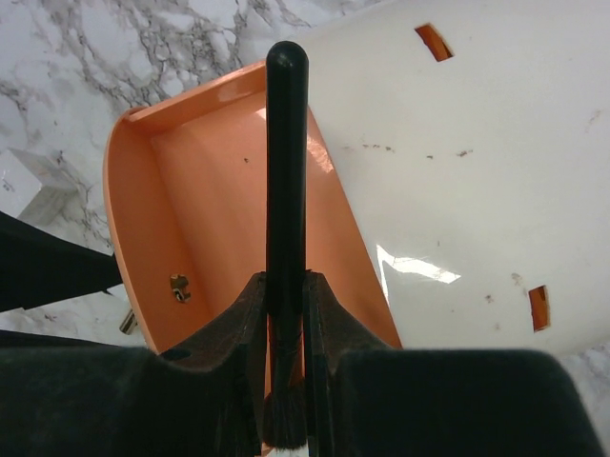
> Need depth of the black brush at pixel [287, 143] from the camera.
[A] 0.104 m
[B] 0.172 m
A
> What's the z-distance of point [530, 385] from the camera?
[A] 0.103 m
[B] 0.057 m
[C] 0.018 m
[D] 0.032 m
D
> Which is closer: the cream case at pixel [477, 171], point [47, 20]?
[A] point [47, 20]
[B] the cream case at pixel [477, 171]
B
